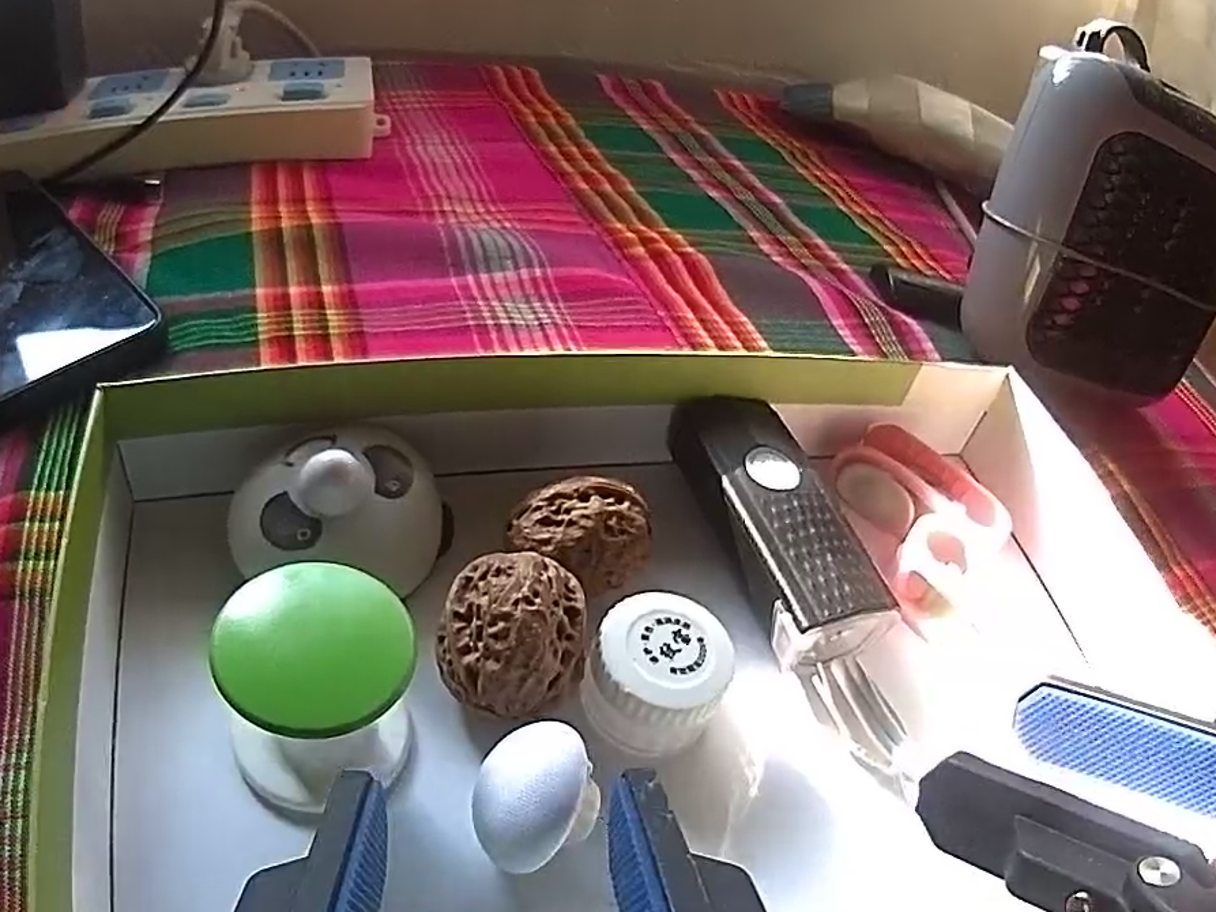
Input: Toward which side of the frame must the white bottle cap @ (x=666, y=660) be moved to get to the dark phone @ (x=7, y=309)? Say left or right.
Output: left
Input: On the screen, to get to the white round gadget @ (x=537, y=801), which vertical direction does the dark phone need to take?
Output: down
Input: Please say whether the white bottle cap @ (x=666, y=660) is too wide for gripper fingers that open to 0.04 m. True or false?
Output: False
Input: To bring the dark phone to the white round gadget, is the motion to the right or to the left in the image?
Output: right
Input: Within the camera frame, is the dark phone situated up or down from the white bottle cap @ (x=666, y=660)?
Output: up
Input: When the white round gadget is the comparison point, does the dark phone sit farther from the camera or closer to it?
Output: farther
